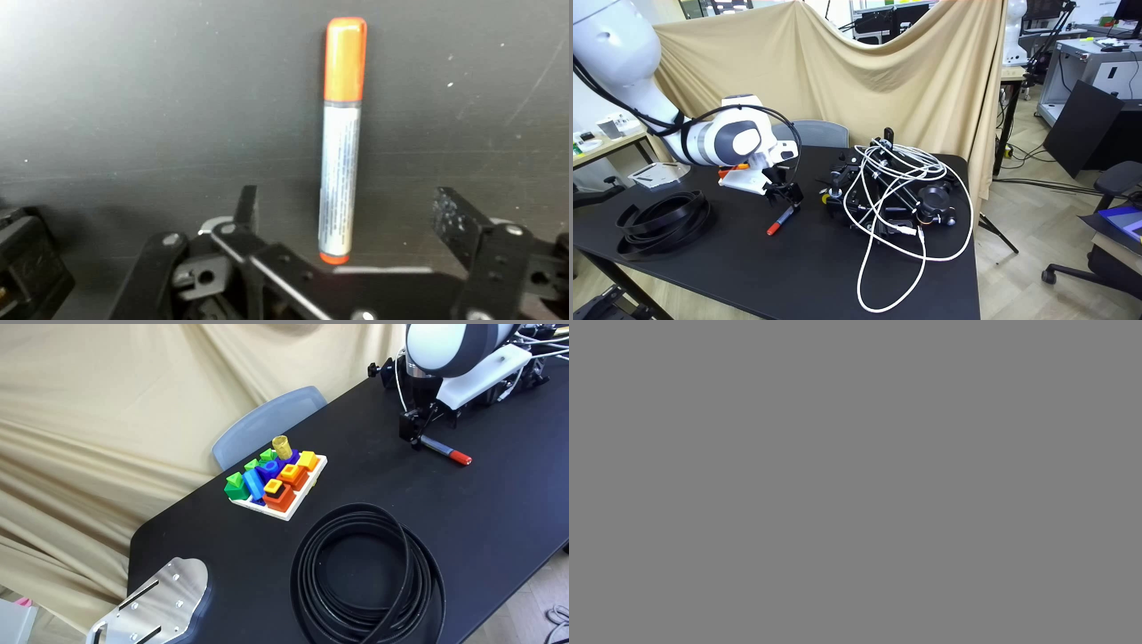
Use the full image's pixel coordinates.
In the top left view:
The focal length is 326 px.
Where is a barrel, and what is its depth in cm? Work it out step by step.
Location: (339, 178)
Edges: (333, 264), (347, 18)
Size in pixels = sqrt((347 - 333)^2 + (264 - 18)^2) = 246 px
Physical size: about 13.3 cm
Distance from the camera = focal length * physical size / size in pixels = 326 * 13.3 / 246 = 17.6 cm
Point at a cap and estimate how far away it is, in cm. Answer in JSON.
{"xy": [344, 59], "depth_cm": 15.0}
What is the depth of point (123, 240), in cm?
20.7
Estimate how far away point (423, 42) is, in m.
0.159
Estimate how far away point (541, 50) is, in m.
0.158
